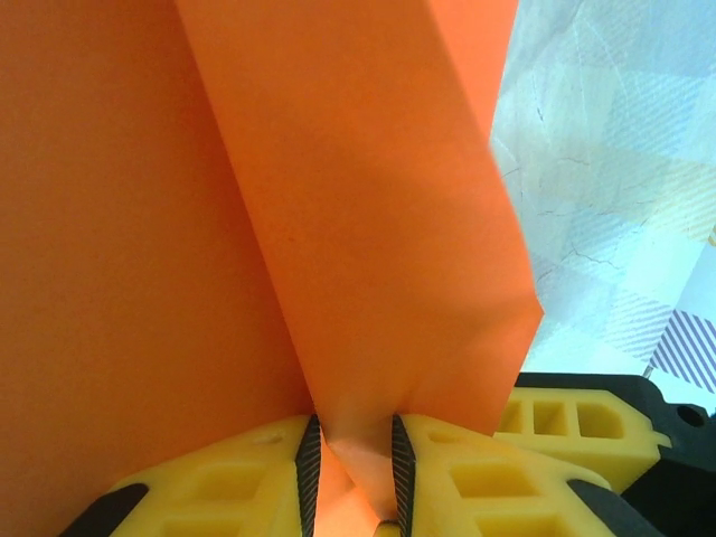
Where along the depth axis is the spot at pixel <217, 223>, counting from the camera?
around 60 mm

What's the camera's distance to the spot at pixel <352, 205>?
around 67 mm

Judging by depth only, is the spot at pixel <490, 169> nearer to the viewer than the spot at pixel <650, 461>? (Y/N)
Y

Check whether the distance from the camera to the spot at pixel <480, 273> exceeds 140 mm. (Y/N)
N

Not the pixel distance, the real one: how far is the spot at pixel <148, 415> from the spot at pixel <490, 169>?
around 66 mm

depth of the spot at pixel <148, 415>
around 64 mm

